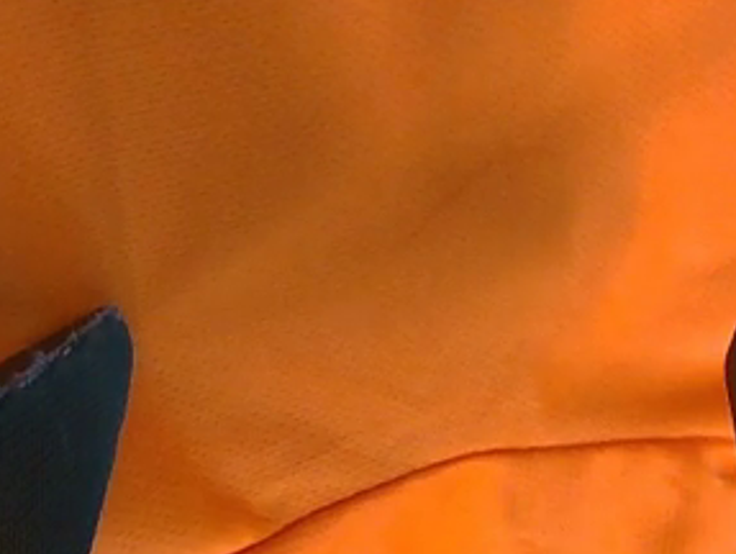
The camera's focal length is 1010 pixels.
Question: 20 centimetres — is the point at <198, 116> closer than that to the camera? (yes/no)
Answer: yes

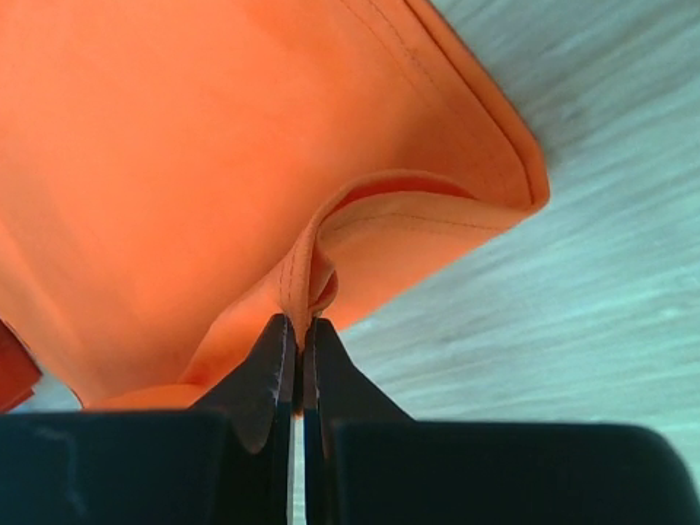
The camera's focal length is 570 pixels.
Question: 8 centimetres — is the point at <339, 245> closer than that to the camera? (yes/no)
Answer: no

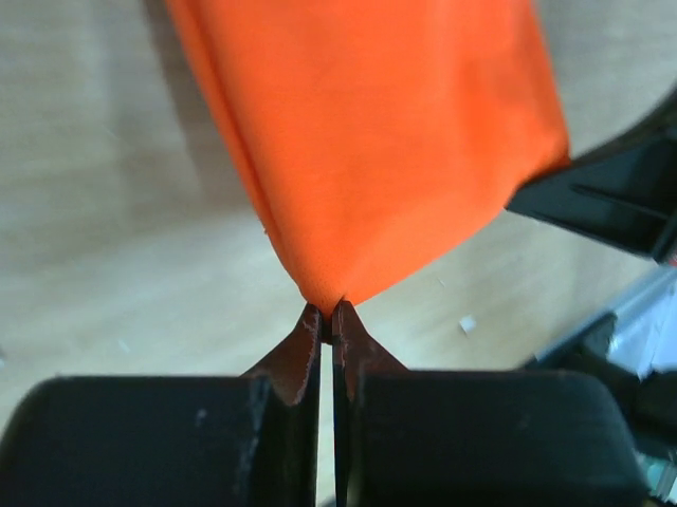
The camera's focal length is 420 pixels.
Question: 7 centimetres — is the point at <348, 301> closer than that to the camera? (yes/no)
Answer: no

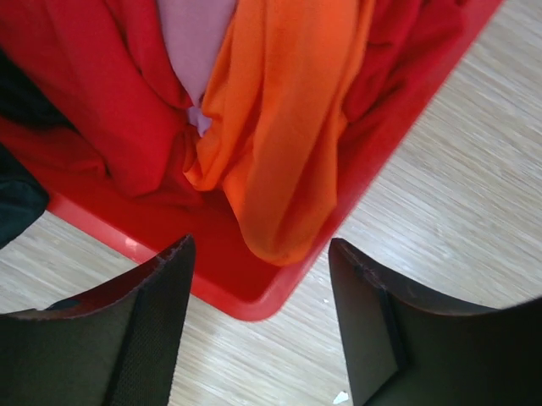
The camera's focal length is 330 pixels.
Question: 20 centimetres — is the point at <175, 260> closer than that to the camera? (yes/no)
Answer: yes

